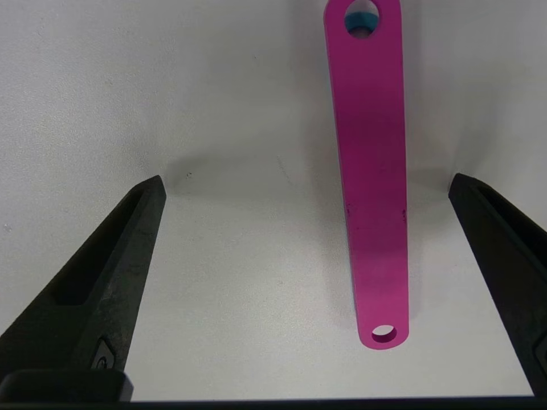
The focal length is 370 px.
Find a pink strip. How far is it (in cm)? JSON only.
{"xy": [366, 58], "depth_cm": 9.9}
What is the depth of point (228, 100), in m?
0.115
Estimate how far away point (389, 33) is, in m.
0.096
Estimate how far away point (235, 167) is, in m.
0.124
